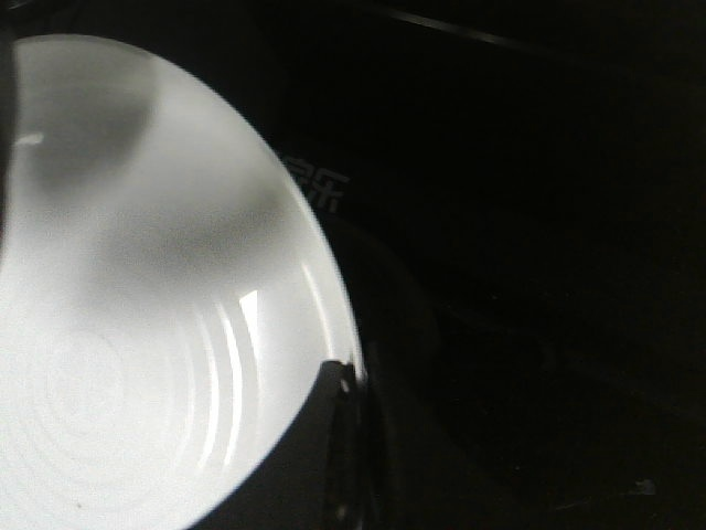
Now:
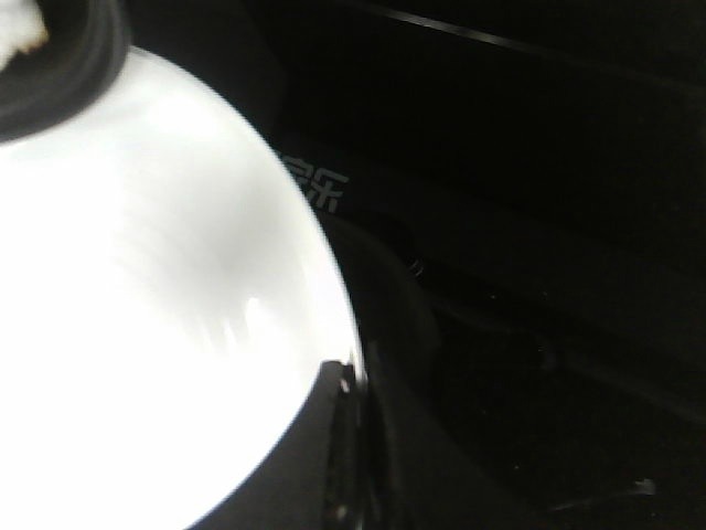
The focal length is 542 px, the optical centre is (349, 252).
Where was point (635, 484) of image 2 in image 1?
[635, 484]
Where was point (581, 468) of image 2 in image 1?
[582, 469]
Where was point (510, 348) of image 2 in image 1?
[511, 349]
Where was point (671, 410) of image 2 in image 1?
[671, 410]
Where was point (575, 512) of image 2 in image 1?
[575, 513]
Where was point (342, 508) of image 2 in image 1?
on the gripper
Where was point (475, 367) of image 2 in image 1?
[476, 367]
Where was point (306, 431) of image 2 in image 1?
on the gripper
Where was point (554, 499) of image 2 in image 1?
[554, 499]
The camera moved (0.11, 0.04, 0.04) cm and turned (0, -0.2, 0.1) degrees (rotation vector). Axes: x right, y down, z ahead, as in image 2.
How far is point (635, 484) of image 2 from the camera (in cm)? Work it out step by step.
Same point in image 1: (635, 484)
Lens distortion: small
Without the rotation = (635, 484) rotated by (0, 0.2, -0.1) degrees = (638, 484)
Disparity in x = 638 - 635 = 3 px, too small to triangulate
Depth by eye ~ 17.0 cm
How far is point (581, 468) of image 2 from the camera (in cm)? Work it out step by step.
Same point in image 1: (582, 469)
Lens distortion: small
Without the rotation = (582, 469) rotated by (0, 0.2, -0.1) degrees = (585, 469)
Disparity in x = 585 - 581 = 4 px, too small to triangulate
Depth by eye ~ 17.4 cm
